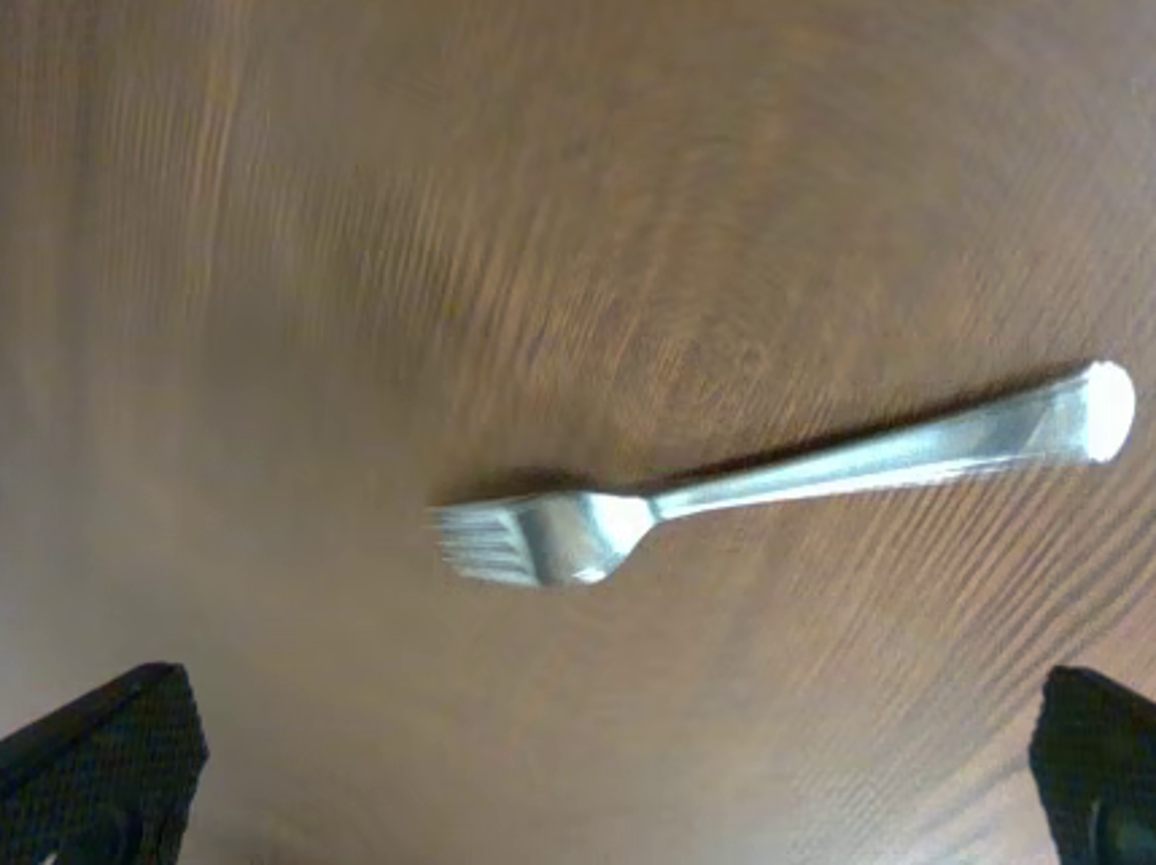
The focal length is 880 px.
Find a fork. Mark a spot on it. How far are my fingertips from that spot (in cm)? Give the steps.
Where the fingertips would meet: pixel (604, 708), depth ~ 9.5 cm
Fork: pixel (540, 540), depth ~ 25.5 cm
Forward = object depth - fingertip depth = 25.5 - 9.5 = 16.0 cm
Right of the fingertips ~ -1.9 cm
Down from the fingertips ~ 1.0 cm
Distance = sqrt(forward**2 + right**2 + down**2) = sqrt(16.0**2 + (-1.9)**2 + 1.0**2) = 16.1 cm
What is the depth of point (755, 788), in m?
0.264
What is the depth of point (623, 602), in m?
0.256
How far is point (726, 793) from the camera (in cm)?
26.8
